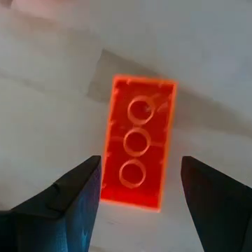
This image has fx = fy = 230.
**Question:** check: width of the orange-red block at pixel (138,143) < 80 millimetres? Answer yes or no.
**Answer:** Yes

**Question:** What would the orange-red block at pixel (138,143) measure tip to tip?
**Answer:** 66 millimetres

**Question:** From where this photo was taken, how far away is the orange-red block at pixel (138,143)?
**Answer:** 116 millimetres

